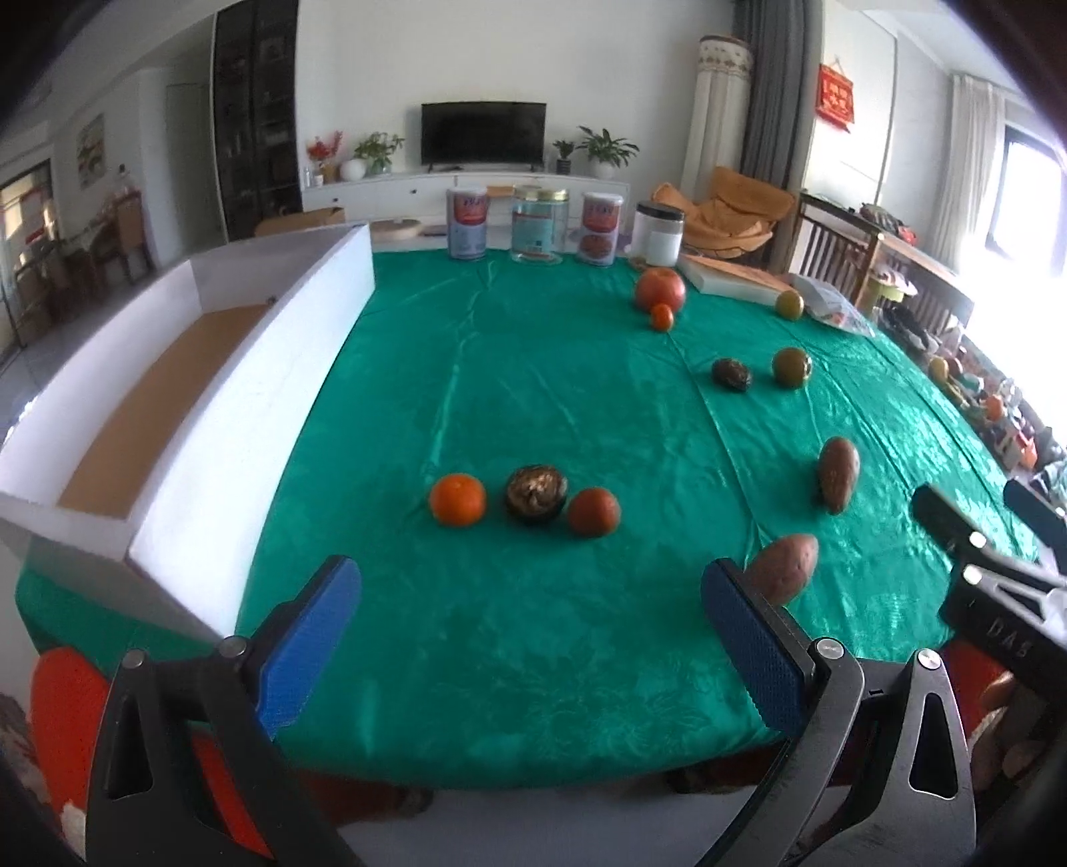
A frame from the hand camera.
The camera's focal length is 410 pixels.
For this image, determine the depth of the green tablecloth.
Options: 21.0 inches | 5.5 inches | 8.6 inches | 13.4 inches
13.4 inches
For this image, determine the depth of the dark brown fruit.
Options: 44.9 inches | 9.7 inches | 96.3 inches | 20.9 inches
9.7 inches
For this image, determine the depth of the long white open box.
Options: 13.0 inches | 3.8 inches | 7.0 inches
13.0 inches
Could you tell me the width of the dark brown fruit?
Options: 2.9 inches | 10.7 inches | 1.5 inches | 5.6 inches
1.5 inches
